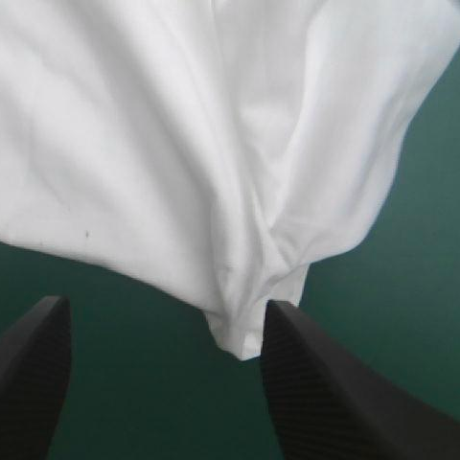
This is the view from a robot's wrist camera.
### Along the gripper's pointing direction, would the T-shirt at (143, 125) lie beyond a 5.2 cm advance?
Yes

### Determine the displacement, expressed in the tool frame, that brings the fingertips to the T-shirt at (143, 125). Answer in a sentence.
In the end effector's own frame, reaching the T-shirt at (143, 125) takes a move of 1 cm to the left, 3 cm up and 11 cm forward.

